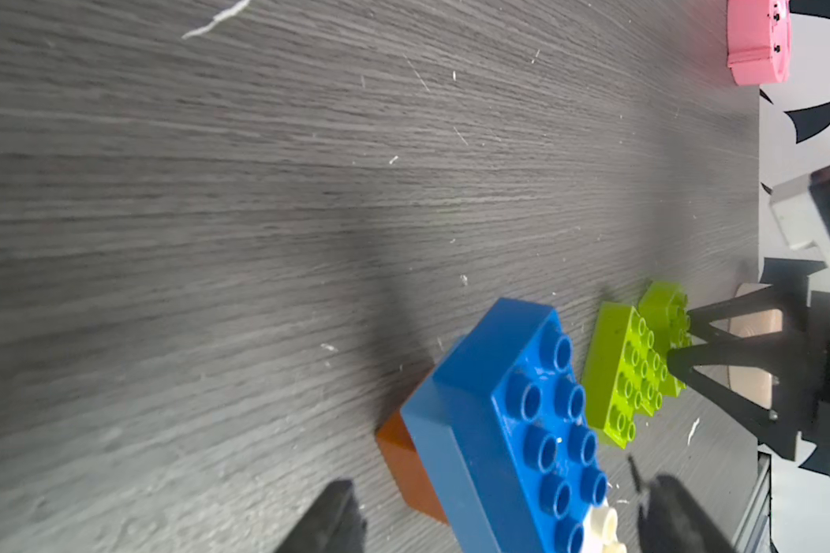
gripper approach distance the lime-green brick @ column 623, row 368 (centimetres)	14.9
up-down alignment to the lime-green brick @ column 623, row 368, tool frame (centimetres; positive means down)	10.5
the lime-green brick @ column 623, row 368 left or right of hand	right
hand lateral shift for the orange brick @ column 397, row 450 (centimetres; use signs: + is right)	-2.9
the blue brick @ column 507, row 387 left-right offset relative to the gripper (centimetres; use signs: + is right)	0.4
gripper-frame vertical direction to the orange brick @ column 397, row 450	down
